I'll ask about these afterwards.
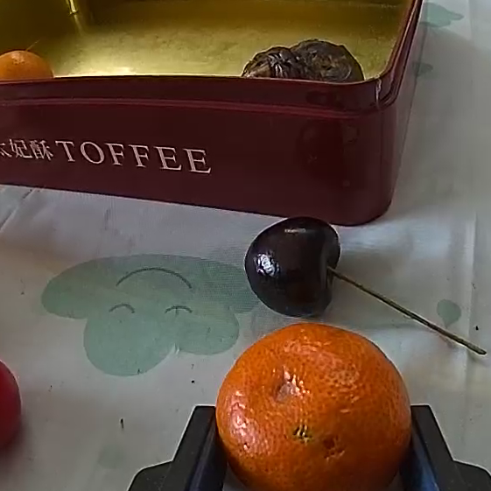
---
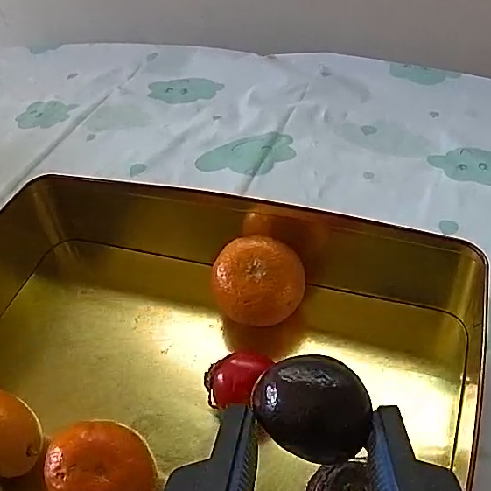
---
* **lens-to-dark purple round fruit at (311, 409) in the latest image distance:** 11 centimetres.
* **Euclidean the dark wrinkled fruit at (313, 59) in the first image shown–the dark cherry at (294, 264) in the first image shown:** 10 centimetres.
